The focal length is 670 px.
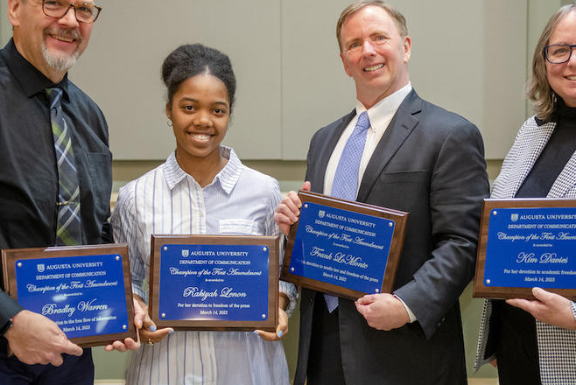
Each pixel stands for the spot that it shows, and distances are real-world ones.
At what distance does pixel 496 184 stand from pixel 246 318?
2.88ft

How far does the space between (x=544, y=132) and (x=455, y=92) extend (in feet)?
7.35

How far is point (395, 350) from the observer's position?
191 centimetres

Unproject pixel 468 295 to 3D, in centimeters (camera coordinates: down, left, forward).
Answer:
(63, -111, 407)

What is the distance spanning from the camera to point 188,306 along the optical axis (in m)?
1.85

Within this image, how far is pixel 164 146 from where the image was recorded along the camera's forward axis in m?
4.22

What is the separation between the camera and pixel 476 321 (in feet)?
13.4

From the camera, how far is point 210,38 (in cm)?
417

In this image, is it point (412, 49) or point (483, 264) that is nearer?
point (483, 264)

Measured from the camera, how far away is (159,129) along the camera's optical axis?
13.8ft

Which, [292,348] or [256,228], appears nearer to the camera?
[256,228]

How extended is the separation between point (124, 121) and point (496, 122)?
2.30 metres

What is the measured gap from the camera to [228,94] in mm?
2027

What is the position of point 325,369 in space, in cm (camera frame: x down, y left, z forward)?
(54, -11, 203)

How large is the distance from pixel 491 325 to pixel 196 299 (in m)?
0.87

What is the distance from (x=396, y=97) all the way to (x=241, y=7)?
231cm

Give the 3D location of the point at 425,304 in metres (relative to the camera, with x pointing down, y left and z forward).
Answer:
(0.31, -0.38, 1.82)

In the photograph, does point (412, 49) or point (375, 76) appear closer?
point (375, 76)

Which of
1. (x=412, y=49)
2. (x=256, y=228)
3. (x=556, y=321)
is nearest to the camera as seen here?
(x=556, y=321)

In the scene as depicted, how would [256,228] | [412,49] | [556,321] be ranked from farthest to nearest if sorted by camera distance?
[412,49] → [256,228] → [556,321]

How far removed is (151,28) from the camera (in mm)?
4164

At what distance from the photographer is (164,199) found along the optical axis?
1988 millimetres

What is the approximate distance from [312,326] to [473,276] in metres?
0.52
